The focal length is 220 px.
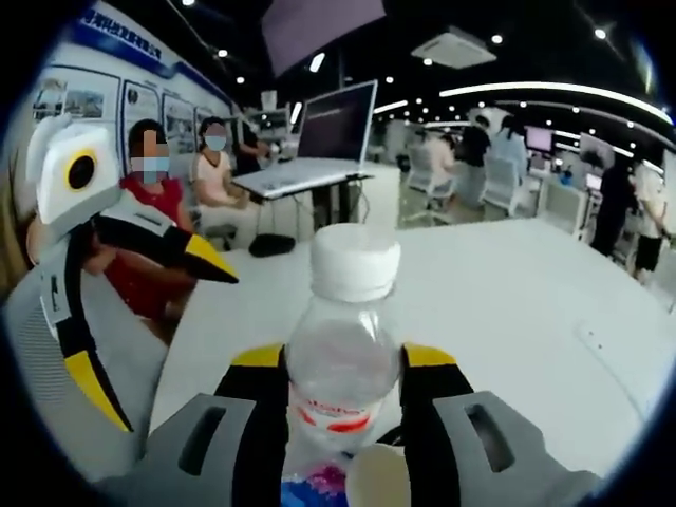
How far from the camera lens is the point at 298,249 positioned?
0.458 metres

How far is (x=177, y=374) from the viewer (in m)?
0.175

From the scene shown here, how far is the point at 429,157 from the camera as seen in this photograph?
7.106ft

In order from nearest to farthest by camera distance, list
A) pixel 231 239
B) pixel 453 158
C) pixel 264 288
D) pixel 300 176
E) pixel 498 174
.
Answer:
1. pixel 264 288
2. pixel 300 176
3. pixel 231 239
4. pixel 498 174
5. pixel 453 158

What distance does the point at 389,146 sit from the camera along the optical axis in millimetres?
4394

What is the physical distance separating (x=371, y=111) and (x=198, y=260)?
49.2 cm

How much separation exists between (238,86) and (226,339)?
4.903 metres

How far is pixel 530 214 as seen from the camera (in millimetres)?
1838

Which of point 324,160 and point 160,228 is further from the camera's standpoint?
point 324,160

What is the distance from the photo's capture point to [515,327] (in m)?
0.227

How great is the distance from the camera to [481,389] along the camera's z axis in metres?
0.163

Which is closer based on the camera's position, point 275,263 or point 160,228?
point 160,228

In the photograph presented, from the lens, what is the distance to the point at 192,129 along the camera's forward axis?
2246 mm

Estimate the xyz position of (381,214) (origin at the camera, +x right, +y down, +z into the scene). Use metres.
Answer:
(0.349, -0.307, 1.953)

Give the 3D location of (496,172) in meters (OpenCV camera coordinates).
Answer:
(1.548, -0.770, 1.762)

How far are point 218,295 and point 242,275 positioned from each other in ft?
0.211
